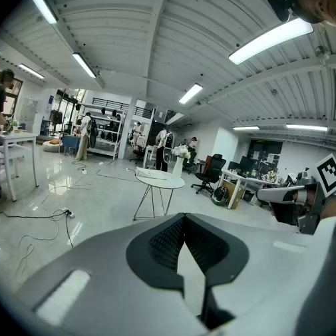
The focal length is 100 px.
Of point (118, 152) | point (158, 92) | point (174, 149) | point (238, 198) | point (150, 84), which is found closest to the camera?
point (174, 149)

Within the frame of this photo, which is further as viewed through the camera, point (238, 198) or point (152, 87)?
point (152, 87)

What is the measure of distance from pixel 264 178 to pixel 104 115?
5.596m

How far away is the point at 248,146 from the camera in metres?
4.406

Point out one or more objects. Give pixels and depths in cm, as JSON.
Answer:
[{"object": "table", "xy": [169, 184], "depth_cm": 87.3}]

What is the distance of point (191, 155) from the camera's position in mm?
3948

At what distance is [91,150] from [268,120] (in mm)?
6283

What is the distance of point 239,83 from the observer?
143.9 cm

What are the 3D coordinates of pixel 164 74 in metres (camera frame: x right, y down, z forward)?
(-0.195, -2.431, 2.051)

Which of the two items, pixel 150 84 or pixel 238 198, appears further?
pixel 150 84

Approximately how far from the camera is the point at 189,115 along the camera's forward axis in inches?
181.41

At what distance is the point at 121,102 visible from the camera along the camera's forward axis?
19.537ft

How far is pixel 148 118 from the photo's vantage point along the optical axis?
6.522 meters

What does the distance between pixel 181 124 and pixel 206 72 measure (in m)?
4.266

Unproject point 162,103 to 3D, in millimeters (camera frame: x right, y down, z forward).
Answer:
(-294, -2721, 3838)

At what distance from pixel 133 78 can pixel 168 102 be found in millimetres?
1782

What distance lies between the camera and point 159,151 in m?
2.864

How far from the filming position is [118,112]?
3.305 meters
